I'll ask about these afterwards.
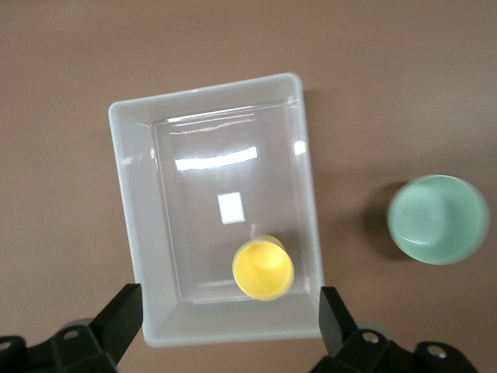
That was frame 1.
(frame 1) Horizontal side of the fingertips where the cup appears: right
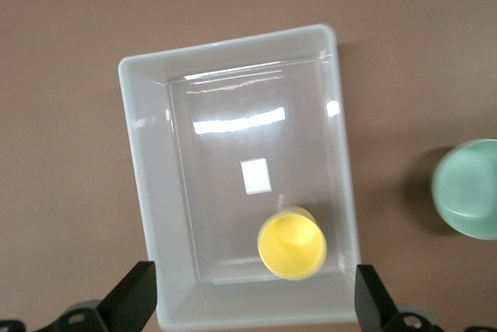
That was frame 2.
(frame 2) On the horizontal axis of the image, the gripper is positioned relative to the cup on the left.
